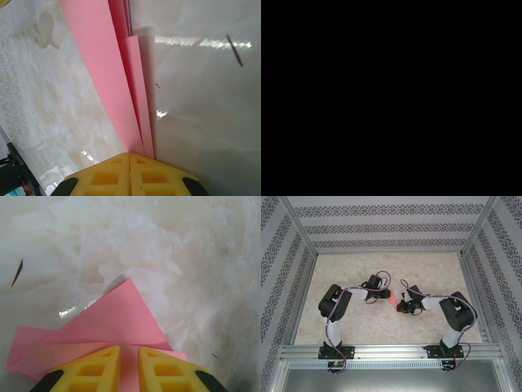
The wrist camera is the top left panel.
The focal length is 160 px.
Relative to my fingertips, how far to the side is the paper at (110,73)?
Best guess: 1.1 centimetres left.
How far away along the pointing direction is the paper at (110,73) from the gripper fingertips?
About 1.3 centimetres.
